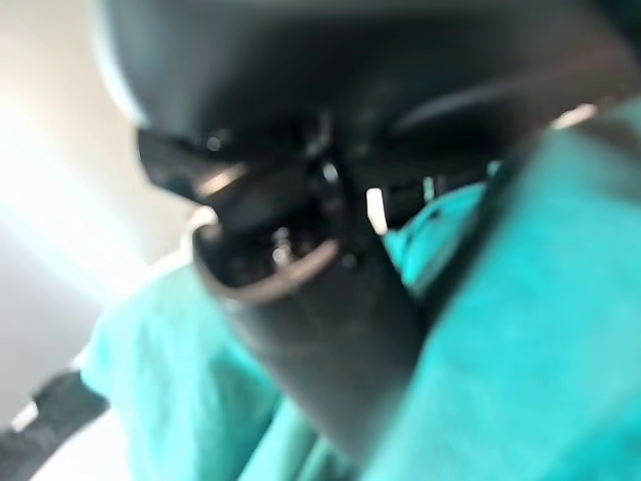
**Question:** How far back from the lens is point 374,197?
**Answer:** 15.0 cm

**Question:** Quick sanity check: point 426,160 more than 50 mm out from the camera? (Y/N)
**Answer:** Y

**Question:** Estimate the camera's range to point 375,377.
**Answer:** 7.4 cm

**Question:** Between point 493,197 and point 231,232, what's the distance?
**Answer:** 8.8 cm

